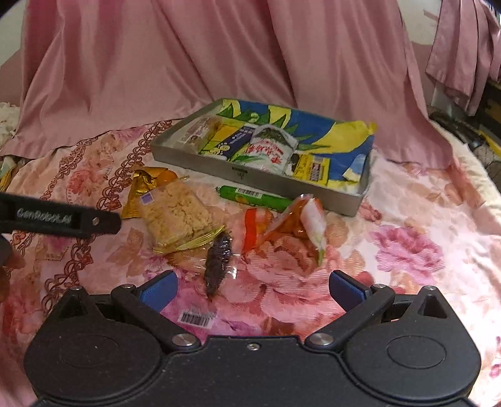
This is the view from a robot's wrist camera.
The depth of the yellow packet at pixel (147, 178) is 32.2 cm.
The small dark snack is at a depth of 24.8 cm.
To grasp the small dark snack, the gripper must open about 2.3 cm.
